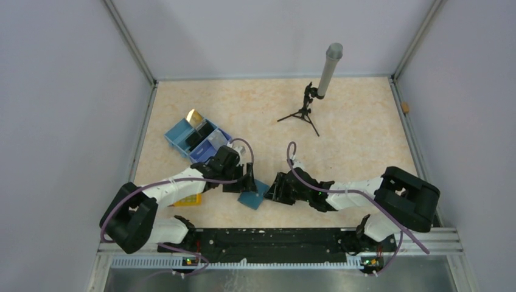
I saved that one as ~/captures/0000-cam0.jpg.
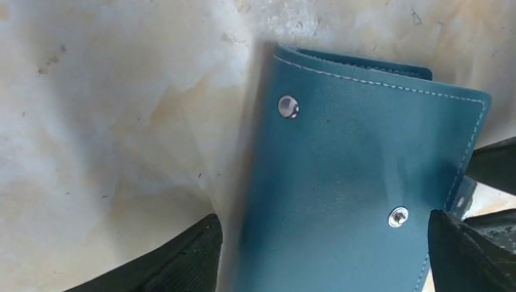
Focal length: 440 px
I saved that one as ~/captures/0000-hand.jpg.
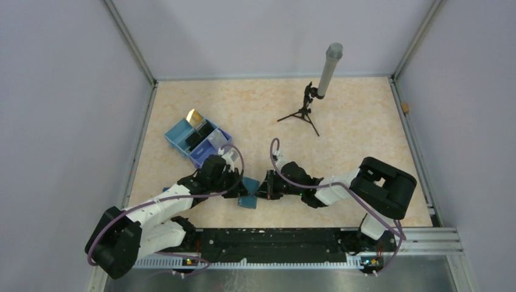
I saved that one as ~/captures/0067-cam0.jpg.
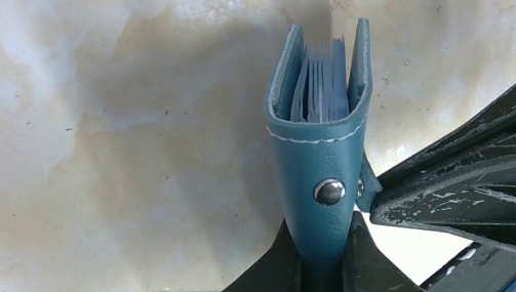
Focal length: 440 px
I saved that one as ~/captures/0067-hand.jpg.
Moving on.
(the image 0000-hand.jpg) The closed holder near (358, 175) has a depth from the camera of 5.8 in.
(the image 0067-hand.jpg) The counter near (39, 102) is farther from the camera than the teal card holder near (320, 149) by 1.7 in.
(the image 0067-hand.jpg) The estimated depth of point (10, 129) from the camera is 5.1 in.
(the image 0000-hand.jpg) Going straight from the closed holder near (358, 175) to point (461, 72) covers 2.6 in.
